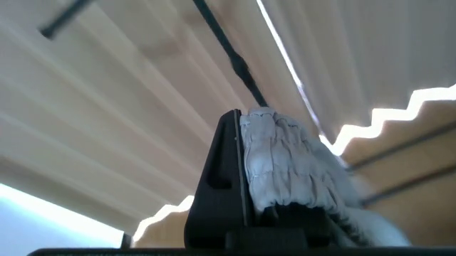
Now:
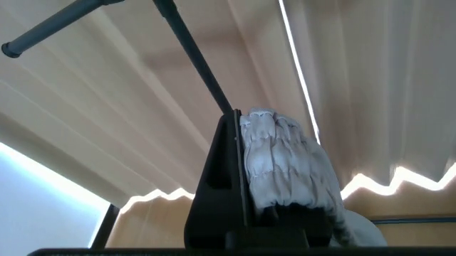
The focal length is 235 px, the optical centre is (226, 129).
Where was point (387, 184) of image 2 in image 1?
[370, 124]
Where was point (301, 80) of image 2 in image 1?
[275, 41]
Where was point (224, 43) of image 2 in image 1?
[205, 23]
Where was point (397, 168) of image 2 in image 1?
[373, 109]
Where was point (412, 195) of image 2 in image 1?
[393, 127]
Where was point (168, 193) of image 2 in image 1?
[178, 205]
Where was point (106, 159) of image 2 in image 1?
[111, 180]
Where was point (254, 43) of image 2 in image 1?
[229, 19]
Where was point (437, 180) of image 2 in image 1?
[408, 109]
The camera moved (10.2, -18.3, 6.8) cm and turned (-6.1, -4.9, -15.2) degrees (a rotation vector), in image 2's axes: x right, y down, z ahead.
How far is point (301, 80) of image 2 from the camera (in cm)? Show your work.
In image 1: (275, 41)
Lens distortion: small
With the camera's turn undone = (275, 41) rotated by (6.1, 4.9, 15.2) degrees = (326, 29)
Parallax in y = 29 - 80 = -51 px
Pixels from centre = 29 - 129 = -100 px
Depth = (focal length * move down - pixels from centre * move ahead) / parallax = (235 * (-18.3) - (-100) * 6.8) / (-51) = (-4300.5 - (-680)) / (-51) = -3620.5 / (-51) = 71.0 cm
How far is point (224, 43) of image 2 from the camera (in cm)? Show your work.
In image 1: (205, 23)
Lens distortion: small
With the camera's turn undone = (205, 23) rotated by (6.1, 4.9, 15.2) degrees = (258, -8)
Parallax in y = -8 - 43 = -51 px
Pixels from centre = -8 - 129 = -137 px
Depth = (focal length * move down - pixels from centre * move ahead) / parallax = (235 * (-18.3) - (-137) * 6.8) / (-51) = (-4300.5 - (-931.6)) / (-51) = -3368.9 / (-51) = 66.1 cm
